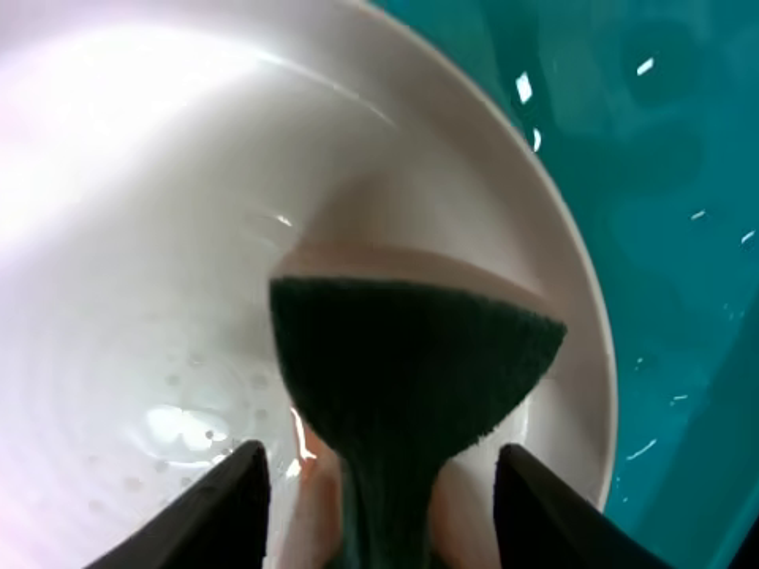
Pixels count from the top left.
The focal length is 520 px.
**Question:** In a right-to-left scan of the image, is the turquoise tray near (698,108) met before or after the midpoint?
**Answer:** Before

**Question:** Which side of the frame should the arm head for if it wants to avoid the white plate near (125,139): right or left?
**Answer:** Right

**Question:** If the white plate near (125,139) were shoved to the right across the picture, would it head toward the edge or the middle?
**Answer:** The middle

